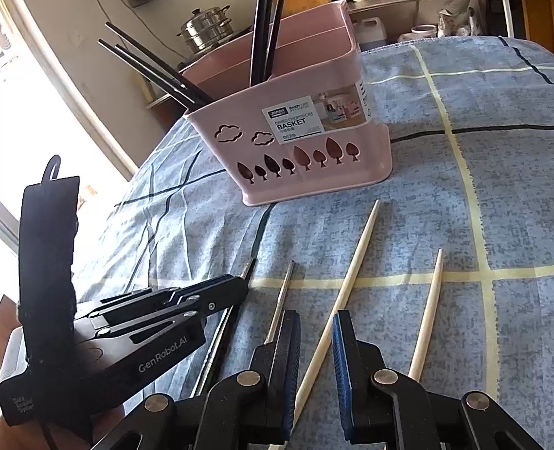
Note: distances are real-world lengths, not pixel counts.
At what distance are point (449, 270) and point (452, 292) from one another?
1.5cm

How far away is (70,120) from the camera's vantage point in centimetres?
118.4

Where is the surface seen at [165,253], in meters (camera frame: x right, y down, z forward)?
(-0.120, 0.028, 0.305)

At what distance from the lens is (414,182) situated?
0.687 ft

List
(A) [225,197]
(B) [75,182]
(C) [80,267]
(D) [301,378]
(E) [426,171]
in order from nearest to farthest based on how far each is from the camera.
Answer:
(B) [75,182] → (D) [301,378] → (E) [426,171] → (A) [225,197] → (C) [80,267]

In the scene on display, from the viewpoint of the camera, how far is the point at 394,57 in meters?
0.402

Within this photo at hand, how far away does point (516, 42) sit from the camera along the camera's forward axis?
0.301 meters

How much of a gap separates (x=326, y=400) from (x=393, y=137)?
235mm

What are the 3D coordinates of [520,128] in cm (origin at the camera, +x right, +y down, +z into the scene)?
(21.7, -9.4, 19.5)

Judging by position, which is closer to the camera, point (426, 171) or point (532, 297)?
point (532, 297)

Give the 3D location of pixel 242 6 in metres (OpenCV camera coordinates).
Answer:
(-0.235, -1.228, 1.351)

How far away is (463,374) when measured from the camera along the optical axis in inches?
4.49

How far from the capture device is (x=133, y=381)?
109 mm

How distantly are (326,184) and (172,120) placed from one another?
1.596 metres

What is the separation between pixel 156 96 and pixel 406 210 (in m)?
1.620

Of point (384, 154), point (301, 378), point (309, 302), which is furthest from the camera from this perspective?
point (384, 154)

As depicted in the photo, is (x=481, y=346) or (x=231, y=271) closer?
(x=481, y=346)

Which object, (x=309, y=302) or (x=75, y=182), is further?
(x=309, y=302)

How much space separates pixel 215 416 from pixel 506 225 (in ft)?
0.624

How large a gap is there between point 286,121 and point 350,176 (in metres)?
0.071

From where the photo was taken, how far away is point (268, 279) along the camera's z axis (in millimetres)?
218

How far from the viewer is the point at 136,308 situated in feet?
0.608

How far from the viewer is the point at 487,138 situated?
0.678 ft
